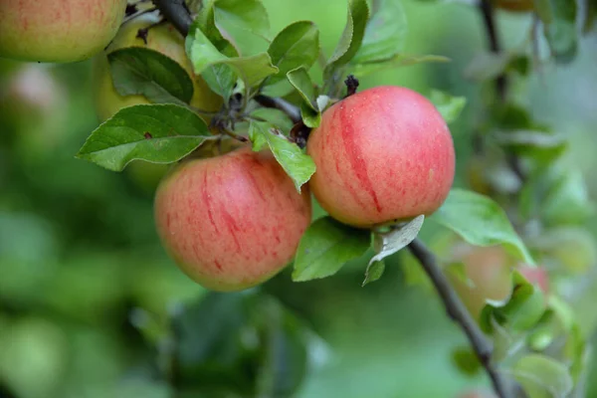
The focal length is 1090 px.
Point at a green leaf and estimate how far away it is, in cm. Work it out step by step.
Position in the image: (145, 136)
Edge pixels: (81, 148), (206, 125)
Size in pixels = √((206 - 81)² + (148 - 125)²) = 127 px
Actual size ≈ 5.9 cm
Depth = focal length × actual size / size in pixels = 1090 × 5.9 / 127 = 50.6 cm
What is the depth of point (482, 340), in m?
0.597
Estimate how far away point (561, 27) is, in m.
0.677
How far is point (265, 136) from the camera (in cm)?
49.6
